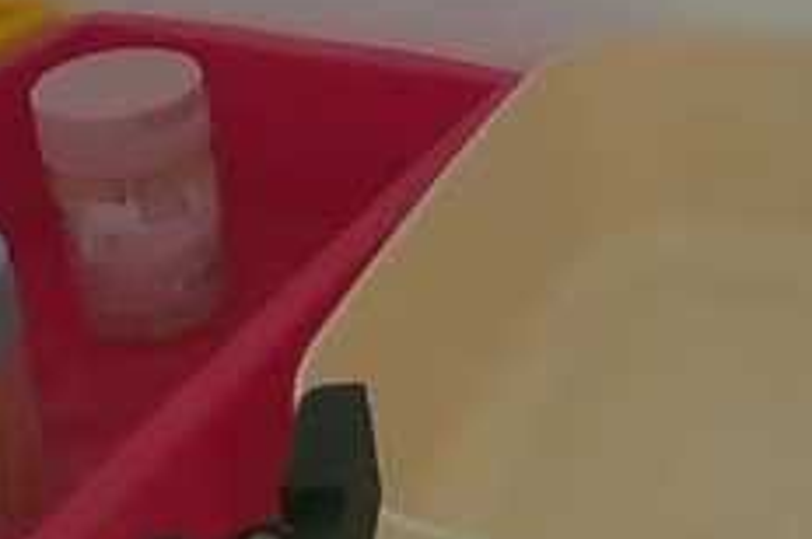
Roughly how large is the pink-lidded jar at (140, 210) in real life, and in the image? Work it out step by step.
True size ≈ 9.1 cm
Edge pixels: (108, 51), (166, 339)
Size in the image = √((166 - 108)² + (339 - 51)²) = 294 px
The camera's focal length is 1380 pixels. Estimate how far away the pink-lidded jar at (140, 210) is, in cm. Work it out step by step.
Depth = focal length · true size / size in the image = 1380 · 9.1 / 294 = 42.7 cm
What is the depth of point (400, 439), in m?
0.344
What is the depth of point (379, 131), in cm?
47.1
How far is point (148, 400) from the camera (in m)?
0.407
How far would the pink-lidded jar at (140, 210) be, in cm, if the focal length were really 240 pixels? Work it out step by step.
Depth = focal length · true size / size in the image = 240 · 9.1 / 294 = 7.4 cm
